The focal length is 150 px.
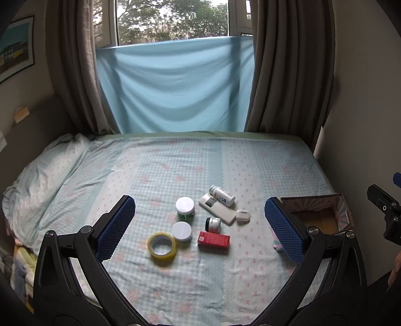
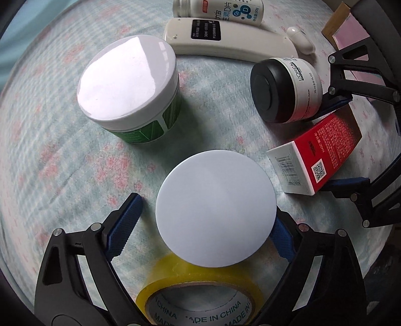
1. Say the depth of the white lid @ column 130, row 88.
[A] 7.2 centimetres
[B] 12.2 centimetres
[A]
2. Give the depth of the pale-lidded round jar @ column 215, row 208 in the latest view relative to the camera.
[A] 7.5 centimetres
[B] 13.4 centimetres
[A]
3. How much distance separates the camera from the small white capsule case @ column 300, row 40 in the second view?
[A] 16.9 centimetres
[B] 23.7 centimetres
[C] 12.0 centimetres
[C]
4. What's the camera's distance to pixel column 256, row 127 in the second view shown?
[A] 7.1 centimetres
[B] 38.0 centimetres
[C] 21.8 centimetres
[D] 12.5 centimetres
[D]
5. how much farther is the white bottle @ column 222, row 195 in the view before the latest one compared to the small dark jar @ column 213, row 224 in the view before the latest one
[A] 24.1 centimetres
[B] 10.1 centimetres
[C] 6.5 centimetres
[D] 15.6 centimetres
[B]
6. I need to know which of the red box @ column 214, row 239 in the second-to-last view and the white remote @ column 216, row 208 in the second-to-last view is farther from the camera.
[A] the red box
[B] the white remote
[B]
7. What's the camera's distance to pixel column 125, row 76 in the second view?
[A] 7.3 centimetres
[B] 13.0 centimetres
[A]
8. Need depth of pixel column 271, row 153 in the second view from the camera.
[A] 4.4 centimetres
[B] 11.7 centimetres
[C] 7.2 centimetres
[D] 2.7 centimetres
[B]
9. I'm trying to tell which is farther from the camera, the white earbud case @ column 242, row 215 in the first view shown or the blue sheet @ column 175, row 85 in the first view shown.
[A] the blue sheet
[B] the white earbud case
[A]
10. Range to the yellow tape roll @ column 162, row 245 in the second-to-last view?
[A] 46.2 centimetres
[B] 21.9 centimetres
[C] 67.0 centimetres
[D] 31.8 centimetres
[A]
